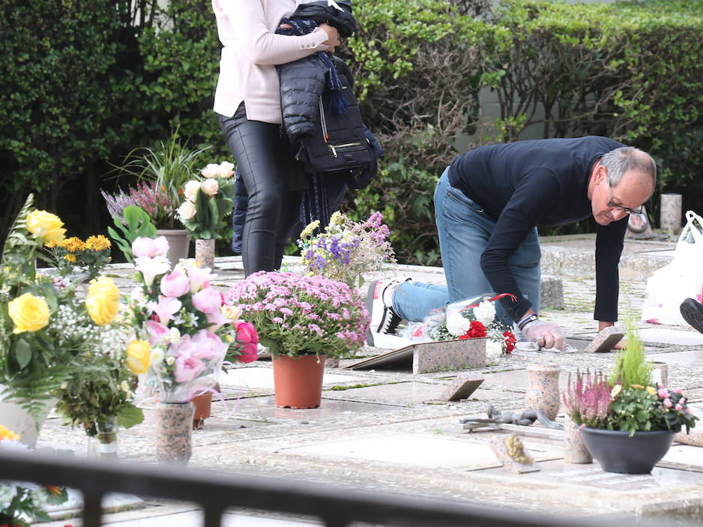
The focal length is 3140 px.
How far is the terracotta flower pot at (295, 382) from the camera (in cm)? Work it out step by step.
Endpoints: (301, 355), (301, 409)
Real span ≈ 18.7 cm
Span in the image = 409 − 355 = 54 px
Depth = focal length × real span / span in the image = 3140 × 18.7 / 54 = 1087.4 cm
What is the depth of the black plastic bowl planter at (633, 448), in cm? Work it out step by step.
Endpoints: (579, 433), (674, 437)
Real span ≈ 26.4 cm
Span in the image = √((674 − 579)² + (437 − 433)²) = 95 px
Depth = focal length × real span / span in the image = 3140 × 26.4 / 95 = 872.6 cm
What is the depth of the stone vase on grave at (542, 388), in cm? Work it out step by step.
Endpoints: (552, 364), (551, 420)
Real span ≈ 18.4 cm
Span in the image = √((552 − 551)² + (420 − 364)²) = 56 px
Depth = focal length × real span / span in the image = 3140 × 18.4 / 56 = 1031.7 cm
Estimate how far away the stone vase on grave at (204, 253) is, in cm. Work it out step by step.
Endpoints: (211, 238), (211, 270)
Real span ≈ 18.4 cm
Span in the image = 270 − 238 = 32 px
Depth = focal length × real span / span in the image = 3140 × 18.4 / 32 = 1805.5 cm
